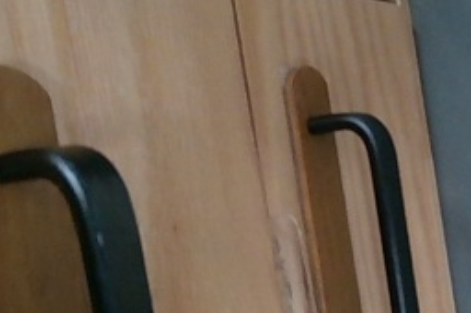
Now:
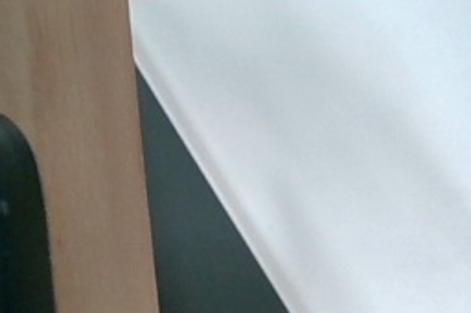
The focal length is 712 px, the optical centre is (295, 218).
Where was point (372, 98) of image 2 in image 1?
out of view
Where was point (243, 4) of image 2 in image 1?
out of view
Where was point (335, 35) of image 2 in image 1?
out of view
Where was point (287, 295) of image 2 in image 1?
out of view
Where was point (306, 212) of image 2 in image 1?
out of view
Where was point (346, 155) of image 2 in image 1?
out of view
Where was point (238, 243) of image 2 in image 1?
out of view
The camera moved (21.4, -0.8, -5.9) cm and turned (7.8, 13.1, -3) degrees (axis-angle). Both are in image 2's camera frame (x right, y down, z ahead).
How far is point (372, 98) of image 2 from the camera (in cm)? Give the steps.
Match in image 1: out of view, so can't triangulate
Depth by eye ~ 36.9 cm
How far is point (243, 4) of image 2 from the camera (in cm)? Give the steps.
Match in image 1: out of view, so can't triangulate
Depth by eye ~ 39.1 cm
